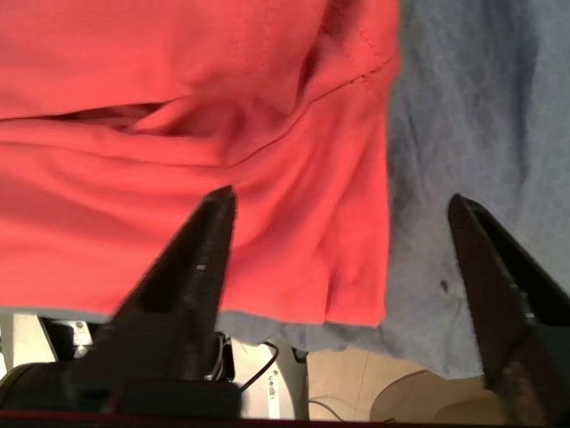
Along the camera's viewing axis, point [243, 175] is 0.17 metres out.
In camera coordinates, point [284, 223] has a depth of 0.18 metres.
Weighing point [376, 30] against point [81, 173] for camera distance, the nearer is point [376, 30].
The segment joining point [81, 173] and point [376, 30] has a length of 0.14 metres.
